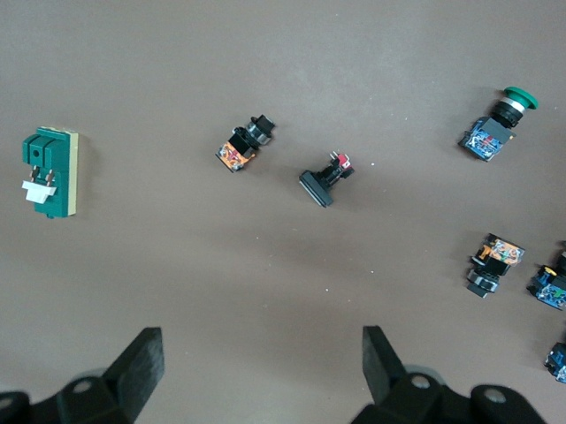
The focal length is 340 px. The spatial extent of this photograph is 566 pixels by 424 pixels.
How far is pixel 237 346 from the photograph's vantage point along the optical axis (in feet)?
1.716

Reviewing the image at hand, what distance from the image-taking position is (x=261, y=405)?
543mm

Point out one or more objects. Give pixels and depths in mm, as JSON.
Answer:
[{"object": "load switch", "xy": [50, 172], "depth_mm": 453}]

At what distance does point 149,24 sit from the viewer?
1.397ft

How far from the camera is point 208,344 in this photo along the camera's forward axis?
530mm

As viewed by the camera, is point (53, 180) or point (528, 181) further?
point (53, 180)

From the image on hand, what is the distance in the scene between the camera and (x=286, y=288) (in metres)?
0.487

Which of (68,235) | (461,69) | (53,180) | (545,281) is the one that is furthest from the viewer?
(68,235)

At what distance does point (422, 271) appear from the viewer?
0.453 meters

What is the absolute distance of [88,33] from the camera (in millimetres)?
439

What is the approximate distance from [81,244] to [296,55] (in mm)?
417

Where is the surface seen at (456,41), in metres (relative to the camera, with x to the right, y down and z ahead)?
(0.194, -0.194, 0.384)

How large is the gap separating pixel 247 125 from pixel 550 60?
0.348 metres

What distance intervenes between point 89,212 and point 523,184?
0.586 m

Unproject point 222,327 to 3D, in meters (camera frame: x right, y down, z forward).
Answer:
(-0.096, 0.174, 0.518)

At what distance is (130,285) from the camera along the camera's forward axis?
0.524m

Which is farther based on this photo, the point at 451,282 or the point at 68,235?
the point at 68,235

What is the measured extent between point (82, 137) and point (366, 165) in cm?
39.1
